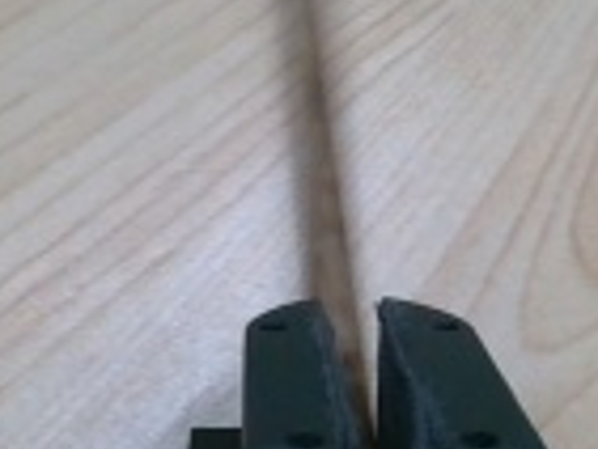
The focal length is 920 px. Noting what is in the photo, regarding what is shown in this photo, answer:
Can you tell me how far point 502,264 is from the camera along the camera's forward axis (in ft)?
0.478

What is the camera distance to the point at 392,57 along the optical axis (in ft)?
0.572

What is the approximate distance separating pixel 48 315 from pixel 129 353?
0.047 ft

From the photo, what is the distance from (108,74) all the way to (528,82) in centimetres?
7.6

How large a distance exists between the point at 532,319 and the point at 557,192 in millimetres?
27

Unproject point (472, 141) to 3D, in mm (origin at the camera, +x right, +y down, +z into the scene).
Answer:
(29, -14, 162)

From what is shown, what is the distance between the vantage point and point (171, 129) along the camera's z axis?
0.533 ft

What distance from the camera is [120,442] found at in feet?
0.411

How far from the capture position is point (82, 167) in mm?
157

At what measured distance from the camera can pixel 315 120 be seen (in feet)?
0.539

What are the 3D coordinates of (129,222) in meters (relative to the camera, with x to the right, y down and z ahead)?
(-0.028, 0.000, 0.150)

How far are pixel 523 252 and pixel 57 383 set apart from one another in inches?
2.94

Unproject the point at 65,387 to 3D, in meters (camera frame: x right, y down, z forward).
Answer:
(-0.034, 0.024, 0.130)

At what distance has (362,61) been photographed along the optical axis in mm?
173

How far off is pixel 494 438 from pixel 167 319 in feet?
0.232

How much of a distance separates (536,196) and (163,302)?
63 mm

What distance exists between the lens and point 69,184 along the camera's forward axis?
0.154 meters

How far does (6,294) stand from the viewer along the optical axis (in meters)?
0.140
